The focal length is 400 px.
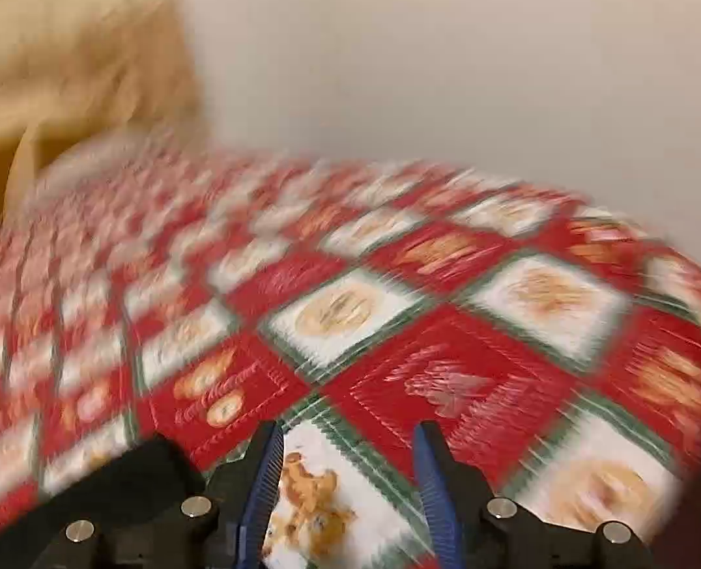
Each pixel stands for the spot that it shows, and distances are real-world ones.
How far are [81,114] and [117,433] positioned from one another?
1.68 metres

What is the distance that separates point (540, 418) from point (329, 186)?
1.575 feet

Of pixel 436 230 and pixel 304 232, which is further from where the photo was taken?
pixel 304 232

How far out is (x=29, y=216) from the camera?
3.561 feet

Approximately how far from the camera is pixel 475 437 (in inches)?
5.90

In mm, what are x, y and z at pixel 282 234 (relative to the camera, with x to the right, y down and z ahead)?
(-73, -54, 427)

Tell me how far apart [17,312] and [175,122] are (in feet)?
4.53

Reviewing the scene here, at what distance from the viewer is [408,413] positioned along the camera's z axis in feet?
0.55

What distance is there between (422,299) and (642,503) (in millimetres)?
165

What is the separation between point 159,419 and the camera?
20.4 centimetres

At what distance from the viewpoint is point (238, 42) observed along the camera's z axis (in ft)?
5.05

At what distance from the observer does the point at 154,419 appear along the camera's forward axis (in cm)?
20.5

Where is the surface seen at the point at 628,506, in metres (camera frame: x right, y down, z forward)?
(0.107, 0.081, 0.107)

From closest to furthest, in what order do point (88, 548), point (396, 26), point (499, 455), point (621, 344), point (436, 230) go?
1. point (88, 548)
2. point (499, 455)
3. point (621, 344)
4. point (436, 230)
5. point (396, 26)

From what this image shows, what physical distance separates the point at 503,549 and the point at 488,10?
1.04 m

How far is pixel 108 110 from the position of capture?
136.3cm

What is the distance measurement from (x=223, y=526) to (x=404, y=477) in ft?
0.30

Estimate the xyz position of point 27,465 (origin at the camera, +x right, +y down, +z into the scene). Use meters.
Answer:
(-0.228, 0.120, 0.191)

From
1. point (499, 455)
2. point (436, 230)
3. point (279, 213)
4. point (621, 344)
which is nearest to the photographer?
point (499, 455)

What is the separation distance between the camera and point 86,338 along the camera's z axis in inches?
14.83

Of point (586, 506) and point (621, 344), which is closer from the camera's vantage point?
point (586, 506)

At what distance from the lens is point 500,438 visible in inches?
5.79

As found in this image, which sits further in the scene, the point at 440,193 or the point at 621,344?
the point at 440,193
